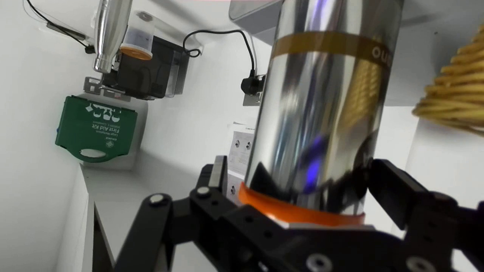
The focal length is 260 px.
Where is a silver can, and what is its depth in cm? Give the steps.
Location: (328, 74)
Opposite edges: (265, 86), (382, 109)
Span in pixels = sqrt((382 - 265)^2 + (109 - 86)^2) = 119 px
Actual span: about 6.4 cm
Distance from the camera = focal length * actual span / span in pixels = 260 * 6.4 / 119 = 14.0 cm
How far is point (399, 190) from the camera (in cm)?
12.6
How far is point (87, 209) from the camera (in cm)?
83.0
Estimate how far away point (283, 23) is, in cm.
14.6
